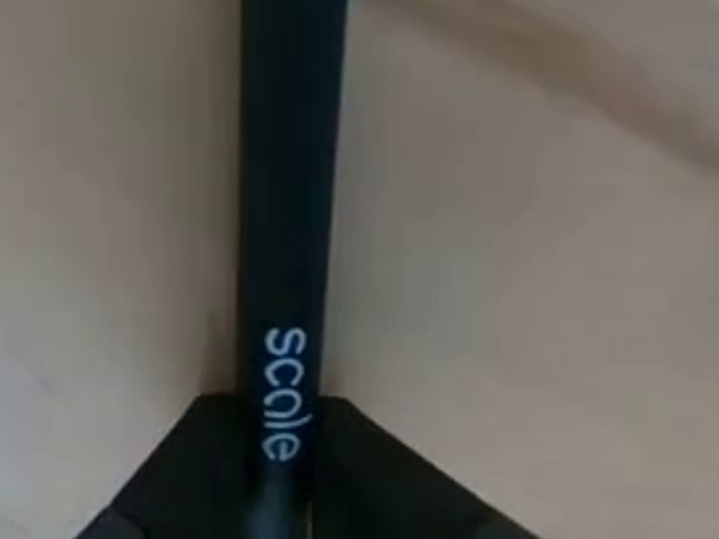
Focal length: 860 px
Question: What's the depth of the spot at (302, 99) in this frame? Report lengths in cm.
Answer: 8.4

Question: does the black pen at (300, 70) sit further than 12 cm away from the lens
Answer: No

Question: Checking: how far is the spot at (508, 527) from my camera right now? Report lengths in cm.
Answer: 7.2

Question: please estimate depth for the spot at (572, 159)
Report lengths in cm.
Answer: 10.0

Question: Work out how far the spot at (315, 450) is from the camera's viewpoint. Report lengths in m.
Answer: 0.096

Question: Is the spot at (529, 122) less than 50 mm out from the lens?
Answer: No

